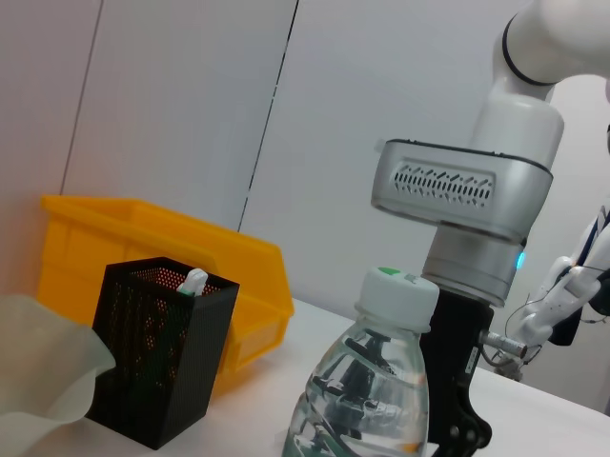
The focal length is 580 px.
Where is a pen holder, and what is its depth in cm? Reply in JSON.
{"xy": [164, 335], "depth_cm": 38.8}
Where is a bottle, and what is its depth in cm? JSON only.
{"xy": [363, 404], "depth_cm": 23.1}
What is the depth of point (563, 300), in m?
1.752
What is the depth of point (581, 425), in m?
0.685
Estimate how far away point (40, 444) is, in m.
0.367
